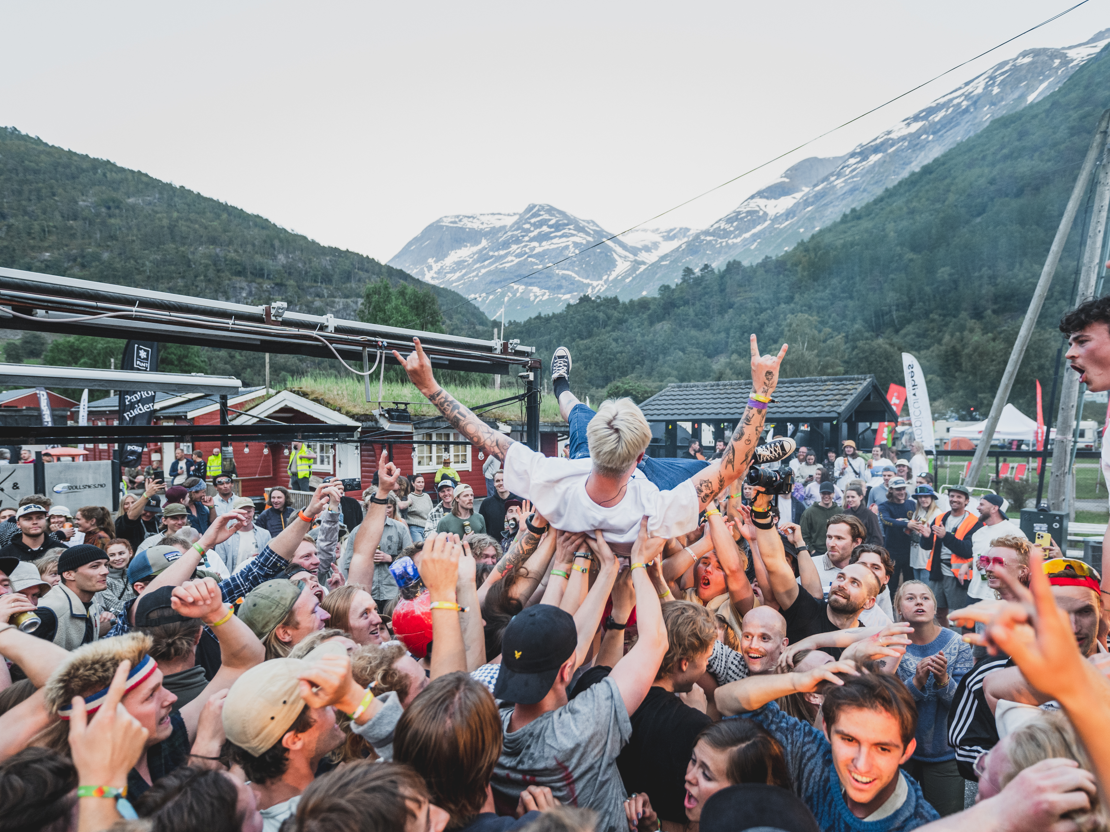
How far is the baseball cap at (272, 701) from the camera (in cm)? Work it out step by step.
Opposite edges: (301, 659), (242, 748)
True span: about 22.9 cm
Span in the image = sqrt((301 - 242)^2 + (748 - 659)^2) = 107 px
Focal length: about 660 px
Distance from the camera = focal length * true span / span in the image = 660 * 22.9 / 107 = 141.3 cm
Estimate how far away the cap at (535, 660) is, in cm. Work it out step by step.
Opposite edges: (545, 604), (527, 704)
True span: about 24.8 cm
Span in the image = sqrt((545 - 527)^2 + (704 - 604)^2) = 102 px
Distance from the camera = focal length * true span / span in the image = 660 * 24.8 / 102 = 160.5 cm
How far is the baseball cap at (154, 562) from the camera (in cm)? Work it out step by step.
Opposite edges: (129, 583), (180, 539)
True span: about 24.6 cm
Span in the image = sqrt((180 - 129)^2 + (583 - 539)^2) = 67 px
Distance from the camera = focal length * true span / span in the image = 660 * 24.6 / 67 = 242.3 cm
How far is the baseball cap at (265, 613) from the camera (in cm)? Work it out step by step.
Opposite edges: (250, 628), (297, 584)
True span: about 18.3 cm
Span in the image = sqrt((297 - 250)^2 + (628 - 584)^2) = 64 px
Distance from the camera = focal length * true span / span in the image = 660 * 18.3 / 64 = 188.7 cm
